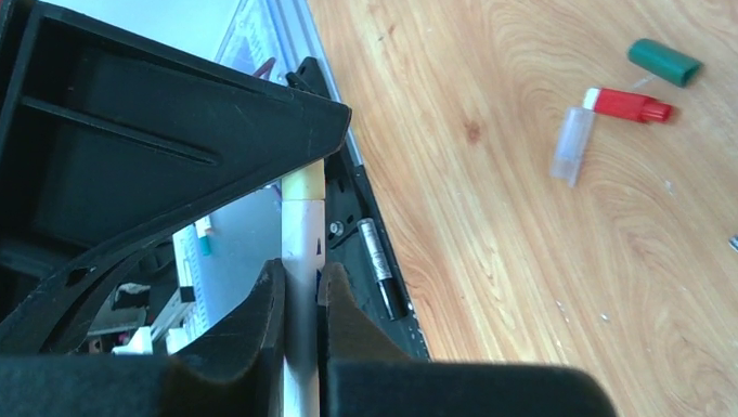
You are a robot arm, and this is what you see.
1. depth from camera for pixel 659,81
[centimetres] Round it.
Around 24 cm.
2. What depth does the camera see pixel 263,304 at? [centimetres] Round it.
Around 10 cm.
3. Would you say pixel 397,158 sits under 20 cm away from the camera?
No.
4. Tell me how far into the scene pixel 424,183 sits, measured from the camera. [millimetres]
Around 370 mm.
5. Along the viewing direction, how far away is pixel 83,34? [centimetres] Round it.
Around 11 cm.
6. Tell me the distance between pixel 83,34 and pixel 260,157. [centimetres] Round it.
Around 5 cm.
